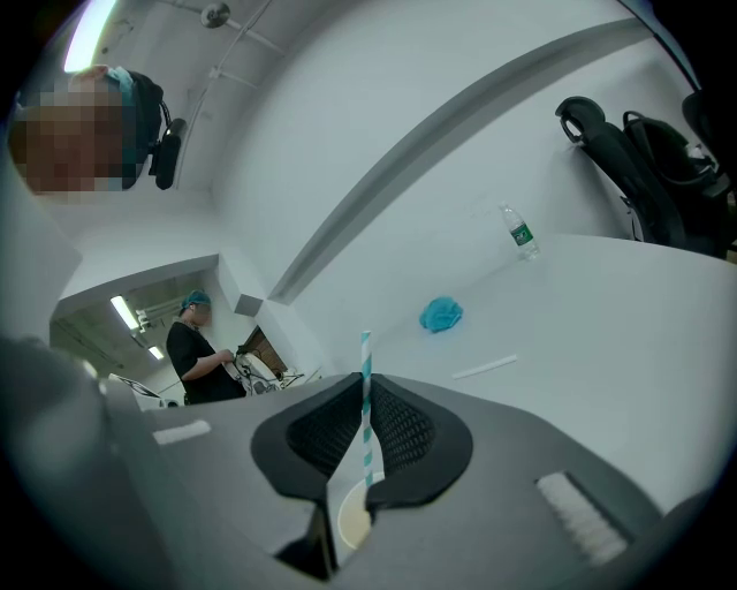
The range from the camera to pixel [281, 350] is 155.1 cm.
The nearer to the camera, of the small bottle located at [522, 234] and the straw located at [366, 403], is the straw.
Checking pixel [220, 207] against pixel [241, 189], the farther from the camera turns out to be pixel [220, 207].
In this photo, of pixel [438, 318] and pixel [272, 179], the one closer to the camera is pixel [438, 318].
